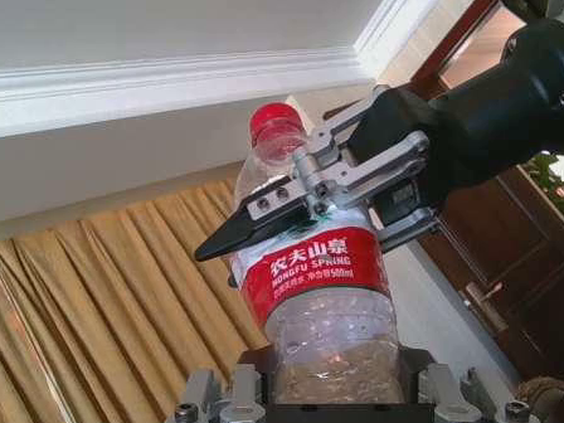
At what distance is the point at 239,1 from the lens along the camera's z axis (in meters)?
2.193

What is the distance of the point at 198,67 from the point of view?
233.2 centimetres

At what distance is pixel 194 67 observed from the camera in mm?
2321

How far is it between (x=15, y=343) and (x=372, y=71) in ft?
7.821

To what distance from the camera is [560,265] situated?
2.250 meters

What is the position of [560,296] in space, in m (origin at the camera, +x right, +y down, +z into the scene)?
(1.262, 0.383, 2.149)

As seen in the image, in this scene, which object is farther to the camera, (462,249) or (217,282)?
(217,282)

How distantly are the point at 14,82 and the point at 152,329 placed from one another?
47.66 inches

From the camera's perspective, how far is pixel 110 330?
2.314 meters

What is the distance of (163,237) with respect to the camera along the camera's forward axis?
271.8 cm

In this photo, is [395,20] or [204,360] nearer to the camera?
[204,360]

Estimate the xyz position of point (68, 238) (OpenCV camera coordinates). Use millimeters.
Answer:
(-1047, 136, 2488)

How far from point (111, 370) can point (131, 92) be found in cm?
119.5

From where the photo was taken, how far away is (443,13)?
9.053 ft

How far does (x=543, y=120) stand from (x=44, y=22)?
1.860 metres

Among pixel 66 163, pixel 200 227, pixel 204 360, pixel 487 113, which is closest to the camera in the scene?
pixel 487 113

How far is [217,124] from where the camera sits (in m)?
2.387

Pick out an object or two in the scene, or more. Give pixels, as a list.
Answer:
- bottle [314,304]
